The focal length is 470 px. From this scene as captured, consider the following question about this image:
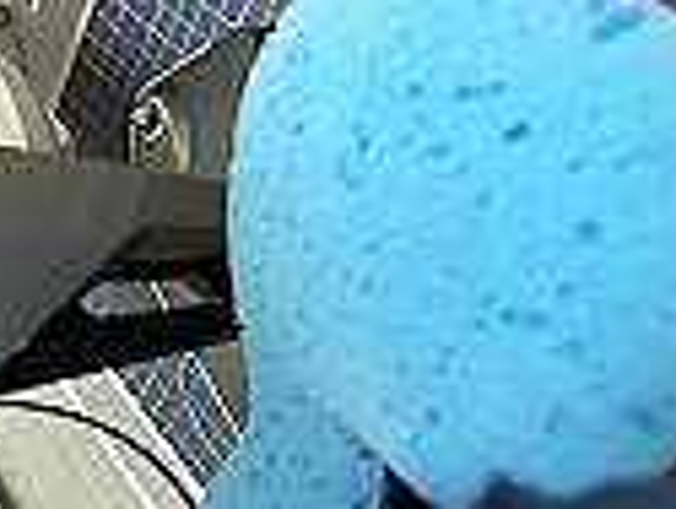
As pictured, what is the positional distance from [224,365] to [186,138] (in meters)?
0.278

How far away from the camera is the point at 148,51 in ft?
3.292

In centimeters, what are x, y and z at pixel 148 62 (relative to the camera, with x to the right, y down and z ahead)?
(-39.6, -40.3, 100.6)

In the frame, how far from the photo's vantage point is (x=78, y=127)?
1.136 meters

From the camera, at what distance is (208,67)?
22.39 inches

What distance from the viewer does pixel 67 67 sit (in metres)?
1.135

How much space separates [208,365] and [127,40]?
821 millimetres

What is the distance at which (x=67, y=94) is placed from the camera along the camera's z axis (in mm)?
1150

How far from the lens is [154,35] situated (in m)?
0.993

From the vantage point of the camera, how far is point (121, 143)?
1.062m

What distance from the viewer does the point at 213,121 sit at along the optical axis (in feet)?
1.848

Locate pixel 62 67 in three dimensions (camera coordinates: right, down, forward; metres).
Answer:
(-0.645, -0.437, 1.128)

